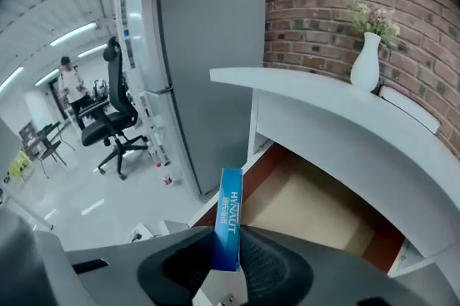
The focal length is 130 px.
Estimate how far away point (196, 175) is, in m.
0.718
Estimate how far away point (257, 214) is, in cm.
25.6
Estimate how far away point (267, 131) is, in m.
0.162
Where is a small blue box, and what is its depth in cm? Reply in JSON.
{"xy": [225, 259], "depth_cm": 9.7}
